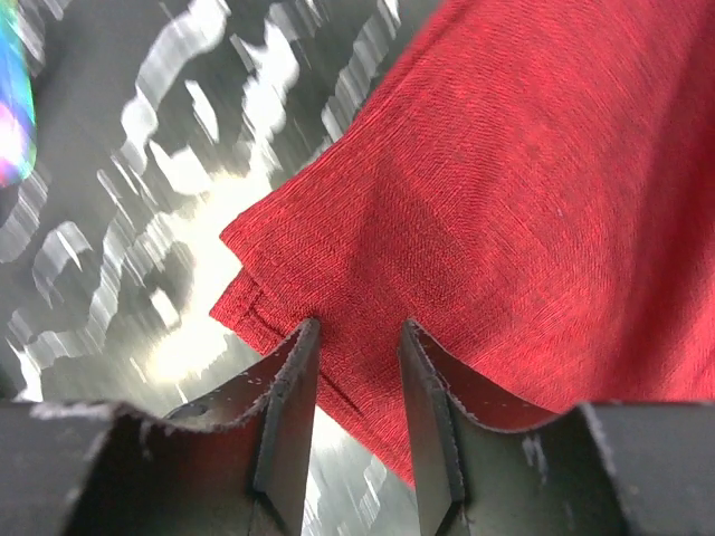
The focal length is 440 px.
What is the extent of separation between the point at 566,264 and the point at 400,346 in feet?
0.196

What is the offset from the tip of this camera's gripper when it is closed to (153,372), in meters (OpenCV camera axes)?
(-0.073, 0.017, 0.008)

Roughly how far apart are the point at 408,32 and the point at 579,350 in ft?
0.384

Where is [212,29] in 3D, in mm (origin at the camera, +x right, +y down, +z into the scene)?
(-46, -76, 135)

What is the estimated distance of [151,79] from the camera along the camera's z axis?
0.453ft

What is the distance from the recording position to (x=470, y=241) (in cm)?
13.7

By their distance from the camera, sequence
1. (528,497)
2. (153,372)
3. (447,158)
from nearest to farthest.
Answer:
1. (528,497)
2. (447,158)
3. (153,372)

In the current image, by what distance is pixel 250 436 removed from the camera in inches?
2.57

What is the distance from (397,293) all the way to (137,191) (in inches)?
3.64

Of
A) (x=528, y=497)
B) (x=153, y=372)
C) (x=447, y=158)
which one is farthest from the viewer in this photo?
(x=153, y=372)

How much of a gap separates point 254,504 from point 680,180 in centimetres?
14.9

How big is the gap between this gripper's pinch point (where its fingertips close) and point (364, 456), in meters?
0.051

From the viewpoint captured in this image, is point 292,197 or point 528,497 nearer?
point 528,497

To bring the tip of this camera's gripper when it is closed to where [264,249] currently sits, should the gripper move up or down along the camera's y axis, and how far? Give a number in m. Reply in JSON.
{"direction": "up", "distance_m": 0.027}

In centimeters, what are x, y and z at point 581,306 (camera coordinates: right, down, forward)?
(7.2, 1.1, 14.2)

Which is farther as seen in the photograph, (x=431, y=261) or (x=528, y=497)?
(x=431, y=261)

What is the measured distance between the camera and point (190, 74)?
0.451ft

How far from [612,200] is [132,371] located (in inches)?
6.81

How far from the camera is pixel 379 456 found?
16.0 centimetres

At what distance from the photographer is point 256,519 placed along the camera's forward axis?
0.234 feet

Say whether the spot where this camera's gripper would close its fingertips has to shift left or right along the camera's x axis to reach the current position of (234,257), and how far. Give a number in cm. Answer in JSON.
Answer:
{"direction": "left", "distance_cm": 4.2}

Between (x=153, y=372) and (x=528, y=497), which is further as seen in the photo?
(x=153, y=372)

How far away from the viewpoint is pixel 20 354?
0.156 metres

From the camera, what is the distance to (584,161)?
0.133m

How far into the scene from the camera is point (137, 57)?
0.449 ft

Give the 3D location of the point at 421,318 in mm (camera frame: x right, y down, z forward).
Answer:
(20, 15, 144)

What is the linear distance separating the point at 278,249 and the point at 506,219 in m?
0.072
